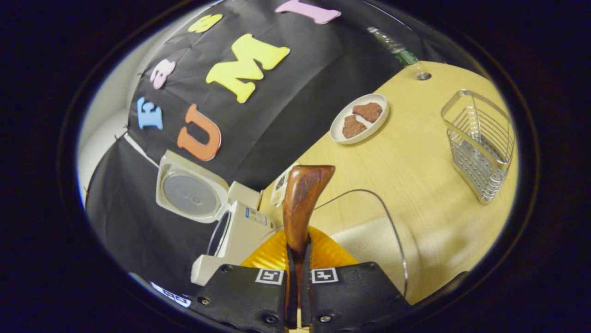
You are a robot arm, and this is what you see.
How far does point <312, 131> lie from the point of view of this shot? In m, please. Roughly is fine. Approximately 0.61 m.
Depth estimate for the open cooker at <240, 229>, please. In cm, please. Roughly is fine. 26 cm from the camera.
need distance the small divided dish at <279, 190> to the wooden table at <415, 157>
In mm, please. Roughly 477 mm in a straight line.
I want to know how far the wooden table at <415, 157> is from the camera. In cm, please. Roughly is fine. Close to 19 cm.
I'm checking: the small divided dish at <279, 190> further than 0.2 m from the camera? Yes.
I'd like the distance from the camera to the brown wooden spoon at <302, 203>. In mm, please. Maybe 84 mm.
